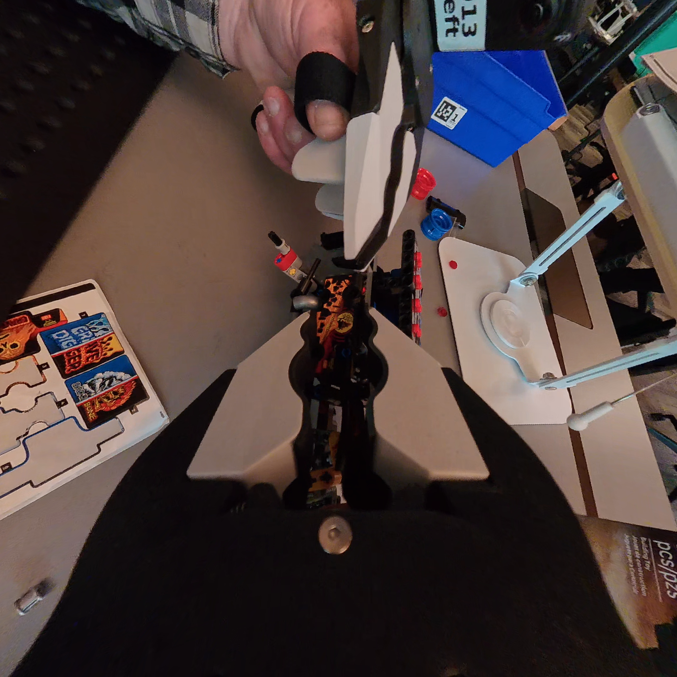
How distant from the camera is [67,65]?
0.205 metres

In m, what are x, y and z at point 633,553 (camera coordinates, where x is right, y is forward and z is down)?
(0.179, 0.172, 0.131)

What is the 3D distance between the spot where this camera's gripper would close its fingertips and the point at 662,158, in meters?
0.250

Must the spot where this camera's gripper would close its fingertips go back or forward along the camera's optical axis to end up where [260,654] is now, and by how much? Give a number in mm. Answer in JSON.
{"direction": "back", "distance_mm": 115}

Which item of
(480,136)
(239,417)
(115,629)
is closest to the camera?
(115,629)

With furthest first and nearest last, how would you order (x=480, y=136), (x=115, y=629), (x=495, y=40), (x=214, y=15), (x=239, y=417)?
(x=480, y=136), (x=214, y=15), (x=495, y=40), (x=239, y=417), (x=115, y=629)

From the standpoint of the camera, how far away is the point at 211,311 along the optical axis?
0.210 metres

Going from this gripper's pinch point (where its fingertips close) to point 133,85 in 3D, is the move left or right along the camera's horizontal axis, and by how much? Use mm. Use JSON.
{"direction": "left", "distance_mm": 167}

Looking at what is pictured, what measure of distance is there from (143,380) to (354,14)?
249mm

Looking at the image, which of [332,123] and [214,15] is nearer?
[332,123]

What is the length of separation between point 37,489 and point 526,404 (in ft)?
1.297

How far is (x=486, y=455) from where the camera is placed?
0.220ft

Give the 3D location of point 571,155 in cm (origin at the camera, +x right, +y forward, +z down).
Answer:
(145.8, 177.8, -114.7)

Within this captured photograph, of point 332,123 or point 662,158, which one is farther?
point 662,158

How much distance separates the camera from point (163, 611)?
0.134 feet

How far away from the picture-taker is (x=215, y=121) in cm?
27.0

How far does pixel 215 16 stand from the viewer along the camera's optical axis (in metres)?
0.188

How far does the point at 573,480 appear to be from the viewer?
30.6 cm

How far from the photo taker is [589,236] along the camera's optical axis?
1.837 m

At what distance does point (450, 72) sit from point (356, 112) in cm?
34.8

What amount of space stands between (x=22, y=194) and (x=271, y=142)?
0.153 meters

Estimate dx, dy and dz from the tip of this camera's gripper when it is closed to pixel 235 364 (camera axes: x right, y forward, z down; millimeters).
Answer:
(-75, 52, 33)

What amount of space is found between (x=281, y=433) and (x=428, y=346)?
0.785 ft

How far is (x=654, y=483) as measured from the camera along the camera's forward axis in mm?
364

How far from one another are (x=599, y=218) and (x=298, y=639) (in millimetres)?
382

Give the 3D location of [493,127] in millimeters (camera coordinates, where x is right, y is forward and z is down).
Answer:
(227, 415, -309)
